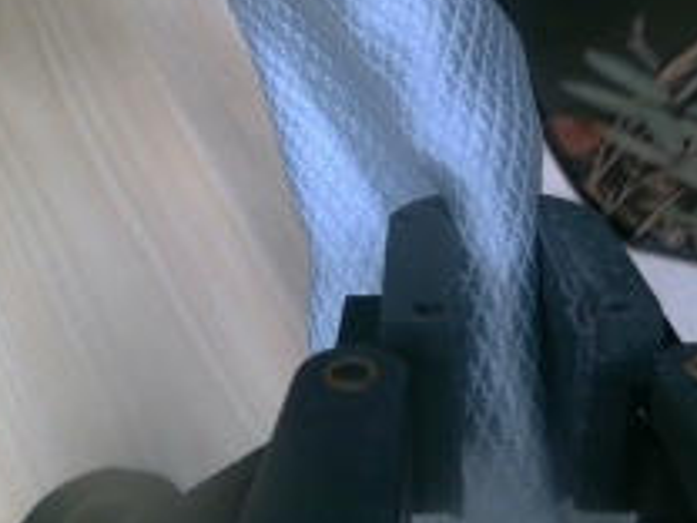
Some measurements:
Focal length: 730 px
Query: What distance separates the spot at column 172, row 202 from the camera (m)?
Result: The distance from the camera to the spot at column 172, row 202 is 0.217 m.
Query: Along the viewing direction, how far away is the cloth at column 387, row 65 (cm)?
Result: From where the picture was taken, the cloth at column 387, row 65 is about 9.5 cm away.
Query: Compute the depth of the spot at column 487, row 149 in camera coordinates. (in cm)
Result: From where the picture was taken, the spot at column 487, row 149 is about 8.6 cm away.
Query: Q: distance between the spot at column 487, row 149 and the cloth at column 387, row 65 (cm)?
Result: The 3D distance between the spot at column 487, row 149 and the cloth at column 387, row 65 comes to 1.9 cm.
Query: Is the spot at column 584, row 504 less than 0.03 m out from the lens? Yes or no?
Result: no
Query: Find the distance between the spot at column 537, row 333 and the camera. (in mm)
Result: Seen from the camera, the spot at column 537, row 333 lies at a depth of 84 mm.
